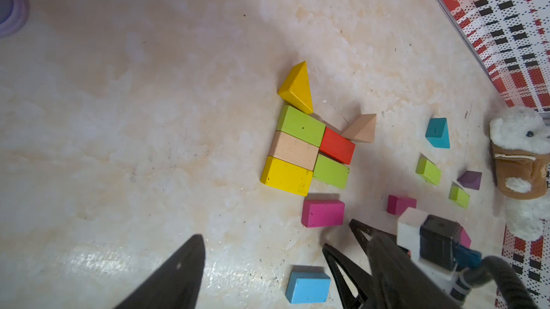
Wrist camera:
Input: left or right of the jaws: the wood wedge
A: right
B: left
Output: A
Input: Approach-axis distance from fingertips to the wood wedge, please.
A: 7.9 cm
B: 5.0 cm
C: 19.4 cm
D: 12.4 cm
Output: C
